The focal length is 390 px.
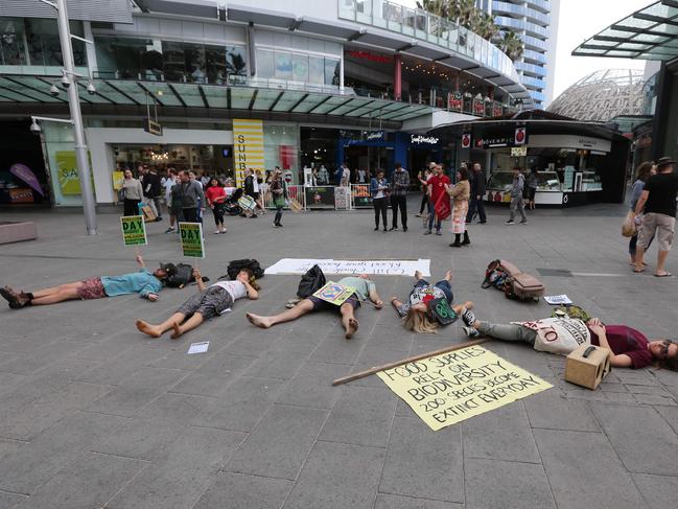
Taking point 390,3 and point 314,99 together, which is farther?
point 390,3

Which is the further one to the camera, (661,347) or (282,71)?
(282,71)

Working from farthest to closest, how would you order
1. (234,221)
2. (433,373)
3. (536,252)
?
(234,221), (536,252), (433,373)

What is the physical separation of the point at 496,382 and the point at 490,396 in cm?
25

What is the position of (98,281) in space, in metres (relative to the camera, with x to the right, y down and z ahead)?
(-3.67, 0.42, 6.00)

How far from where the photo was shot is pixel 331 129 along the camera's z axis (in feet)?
83.6

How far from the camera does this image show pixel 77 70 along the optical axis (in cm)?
1881

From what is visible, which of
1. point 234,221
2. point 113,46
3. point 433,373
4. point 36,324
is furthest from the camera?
point 113,46

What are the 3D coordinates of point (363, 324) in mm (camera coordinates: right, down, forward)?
(296, 863, 4836)

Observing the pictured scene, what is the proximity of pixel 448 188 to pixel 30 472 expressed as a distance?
916 cm

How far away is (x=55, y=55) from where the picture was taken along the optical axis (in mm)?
19172

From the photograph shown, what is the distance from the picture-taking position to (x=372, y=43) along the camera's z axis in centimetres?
2455

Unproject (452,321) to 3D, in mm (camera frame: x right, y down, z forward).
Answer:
(1372, 806, 4727)

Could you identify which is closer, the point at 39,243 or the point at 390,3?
the point at 39,243

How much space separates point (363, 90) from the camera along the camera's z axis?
2420 cm

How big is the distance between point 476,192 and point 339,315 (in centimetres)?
986

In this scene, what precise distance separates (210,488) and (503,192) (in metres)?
19.5

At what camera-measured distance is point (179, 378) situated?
3.59 m

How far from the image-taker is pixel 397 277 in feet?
22.7

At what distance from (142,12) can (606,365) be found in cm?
2394

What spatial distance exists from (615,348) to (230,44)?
75.4 ft

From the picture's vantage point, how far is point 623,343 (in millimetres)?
3750

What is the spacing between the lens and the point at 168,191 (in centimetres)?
1487
